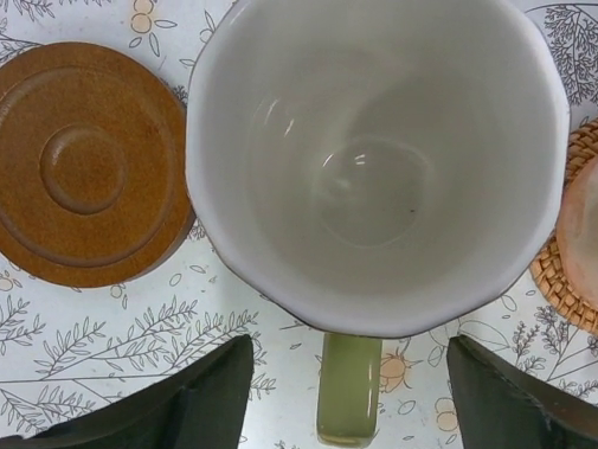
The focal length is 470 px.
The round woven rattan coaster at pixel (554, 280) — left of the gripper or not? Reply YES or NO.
NO
